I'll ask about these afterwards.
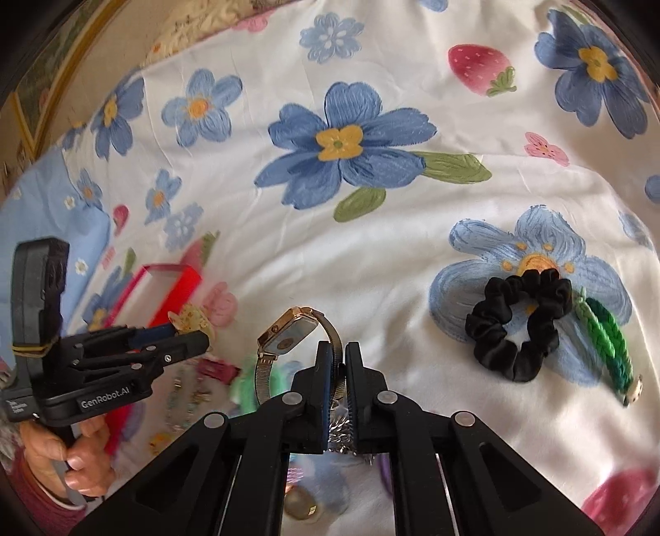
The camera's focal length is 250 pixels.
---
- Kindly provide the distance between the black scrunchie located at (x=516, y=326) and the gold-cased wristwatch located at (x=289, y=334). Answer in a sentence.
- The vector from the black scrunchie located at (x=516, y=326) to the gold-cased wristwatch located at (x=289, y=334) has a length of 13.3 cm.
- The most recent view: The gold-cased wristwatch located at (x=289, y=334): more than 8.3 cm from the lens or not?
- yes
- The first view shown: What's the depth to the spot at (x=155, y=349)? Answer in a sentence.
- The spot at (x=155, y=349) lies at roughly 11.5 cm from the camera.
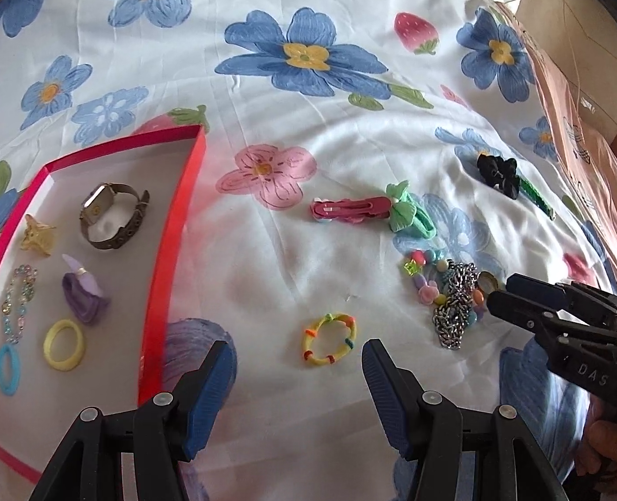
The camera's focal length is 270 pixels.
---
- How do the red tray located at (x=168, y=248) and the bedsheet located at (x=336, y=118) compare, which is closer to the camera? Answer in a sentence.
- Weighing the red tray located at (x=168, y=248) against the bedsheet located at (x=336, y=118) for camera distance, the nearer is the red tray.
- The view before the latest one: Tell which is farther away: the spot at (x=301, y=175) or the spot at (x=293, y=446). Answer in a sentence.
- From the camera's viewpoint, the farther of the spot at (x=301, y=175) and the spot at (x=293, y=446) is the spot at (x=301, y=175).
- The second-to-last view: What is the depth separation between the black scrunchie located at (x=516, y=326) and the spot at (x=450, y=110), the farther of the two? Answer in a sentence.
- Relative to the camera, the spot at (x=450, y=110) is deeper than the black scrunchie located at (x=516, y=326) by 17.8 cm.
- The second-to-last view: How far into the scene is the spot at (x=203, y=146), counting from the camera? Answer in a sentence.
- The distance from the camera to the spot at (x=203, y=146) is 40.0 cm.
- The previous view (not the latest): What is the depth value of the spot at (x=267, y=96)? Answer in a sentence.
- Relative to the camera, the spot at (x=267, y=96) sits at a depth of 34.7 cm.
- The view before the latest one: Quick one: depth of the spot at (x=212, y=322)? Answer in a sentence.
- From where the picture was taken, the spot at (x=212, y=322) is about 22.8 cm away.
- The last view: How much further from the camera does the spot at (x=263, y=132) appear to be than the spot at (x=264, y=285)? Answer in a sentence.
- Behind the spot at (x=264, y=285), at a greater camera distance, sits the spot at (x=263, y=132), by 8.9 cm.
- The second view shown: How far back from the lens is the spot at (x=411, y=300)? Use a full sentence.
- The camera's distance to the spot at (x=411, y=300) comes out to 16.9 cm.
